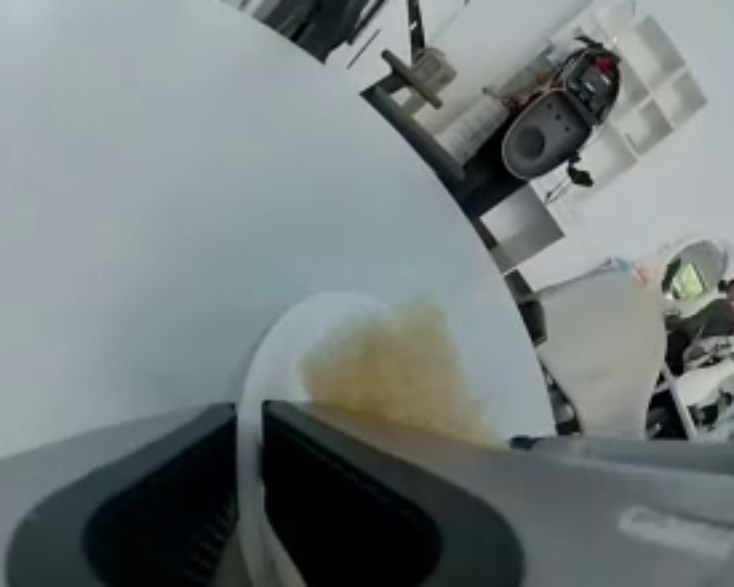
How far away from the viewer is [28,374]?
0.089 m

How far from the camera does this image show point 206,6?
0.254 metres

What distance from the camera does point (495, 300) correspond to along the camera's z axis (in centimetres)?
36.0

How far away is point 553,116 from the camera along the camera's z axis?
1.717 m

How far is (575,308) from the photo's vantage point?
0.802 metres

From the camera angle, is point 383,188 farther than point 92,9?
Yes

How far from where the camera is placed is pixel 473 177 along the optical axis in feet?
6.441

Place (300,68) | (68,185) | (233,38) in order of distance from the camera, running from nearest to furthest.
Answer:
(68,185) < (233,38) < (300,68)

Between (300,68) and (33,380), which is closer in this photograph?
(33,380)

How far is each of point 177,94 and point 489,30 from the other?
8.230 feet

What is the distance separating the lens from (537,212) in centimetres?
249.8

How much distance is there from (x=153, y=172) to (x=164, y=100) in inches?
2.17

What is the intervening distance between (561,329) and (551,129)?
1.266 m

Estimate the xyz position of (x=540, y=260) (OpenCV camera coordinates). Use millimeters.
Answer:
(1122, -186, 2691)

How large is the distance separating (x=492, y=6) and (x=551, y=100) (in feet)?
2.702

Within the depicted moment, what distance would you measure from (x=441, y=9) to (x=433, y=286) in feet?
5.450

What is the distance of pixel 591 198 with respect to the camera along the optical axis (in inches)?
94.32

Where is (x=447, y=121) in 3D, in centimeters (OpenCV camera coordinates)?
(52.7, -101.9, 240.1)

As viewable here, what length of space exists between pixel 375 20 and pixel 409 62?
243 millimetres

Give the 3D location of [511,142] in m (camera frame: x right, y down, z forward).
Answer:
(0.673, -0.645, 1.791)

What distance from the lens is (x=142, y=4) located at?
19.9 cm

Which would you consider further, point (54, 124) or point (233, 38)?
point (233, 38)

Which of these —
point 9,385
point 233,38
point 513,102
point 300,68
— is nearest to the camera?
point 9,385
